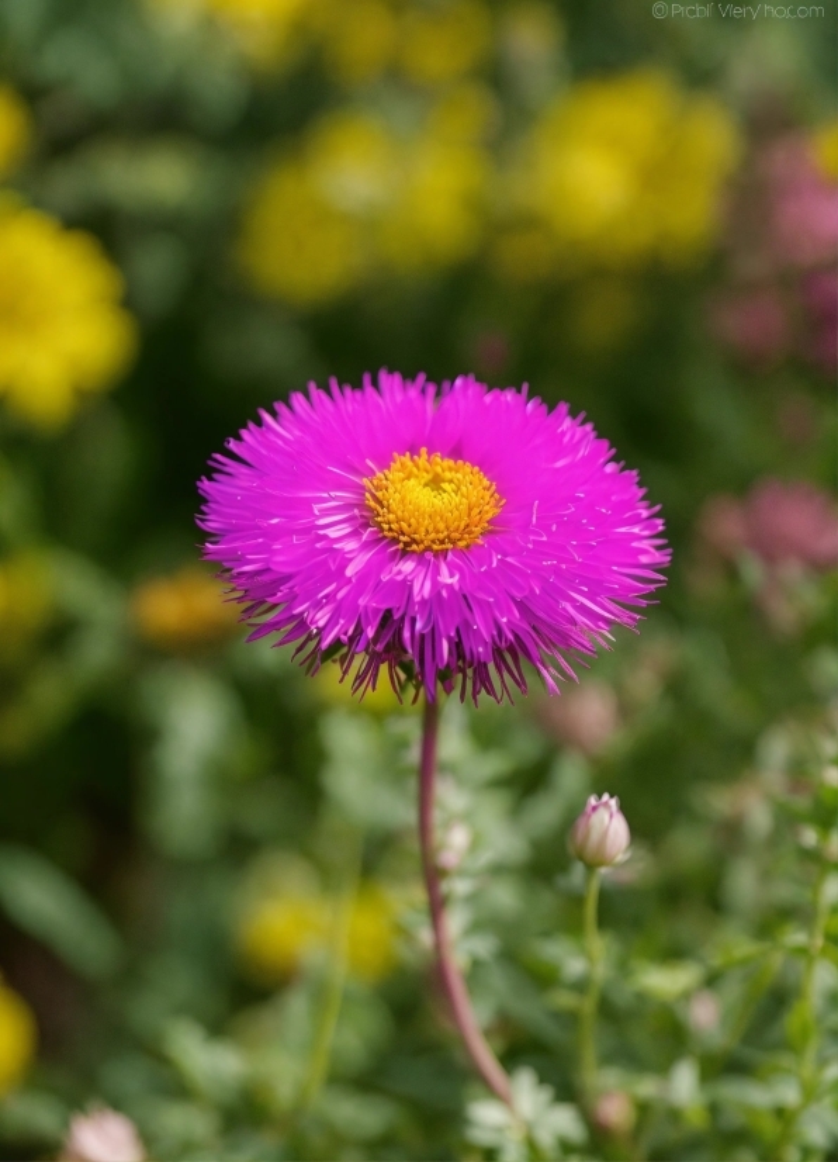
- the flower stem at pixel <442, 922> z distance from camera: 179 millimeters
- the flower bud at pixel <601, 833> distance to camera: 169 millimeters
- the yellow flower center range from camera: 171 millimeters
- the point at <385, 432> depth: 177 millimeters
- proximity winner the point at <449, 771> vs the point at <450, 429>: the point at <450, 429>
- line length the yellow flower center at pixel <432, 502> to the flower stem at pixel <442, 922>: 40 millimeters
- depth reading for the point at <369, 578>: 164 millimeters
